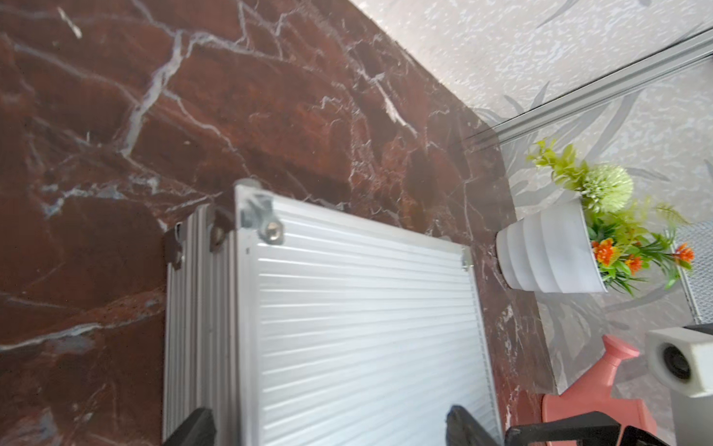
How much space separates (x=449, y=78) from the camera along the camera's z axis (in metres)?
0.575

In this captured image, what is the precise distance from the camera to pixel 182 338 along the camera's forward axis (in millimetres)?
121

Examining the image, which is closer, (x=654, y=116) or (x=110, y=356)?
(x=110, y=356)

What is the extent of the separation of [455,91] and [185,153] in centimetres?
55.1

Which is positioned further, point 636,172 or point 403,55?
point 636,172

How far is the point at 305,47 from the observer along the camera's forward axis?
27.0cm

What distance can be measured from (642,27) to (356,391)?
2.276 feet

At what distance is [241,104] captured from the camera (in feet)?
0.661

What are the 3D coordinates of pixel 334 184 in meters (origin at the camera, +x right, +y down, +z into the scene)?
(-0.018, -0.028, 0.256)

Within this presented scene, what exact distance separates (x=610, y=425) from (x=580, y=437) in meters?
0.022

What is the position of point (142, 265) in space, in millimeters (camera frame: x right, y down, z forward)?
(-95, 18, 135)

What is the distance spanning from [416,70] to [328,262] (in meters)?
0.385

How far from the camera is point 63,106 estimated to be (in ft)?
0.418

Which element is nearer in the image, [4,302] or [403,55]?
[4,302]

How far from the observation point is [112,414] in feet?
0.374

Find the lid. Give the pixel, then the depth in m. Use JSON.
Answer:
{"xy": [369, 353], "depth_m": 0.143}

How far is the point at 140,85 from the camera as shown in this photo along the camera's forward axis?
15.5 cm

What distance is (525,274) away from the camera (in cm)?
50.3
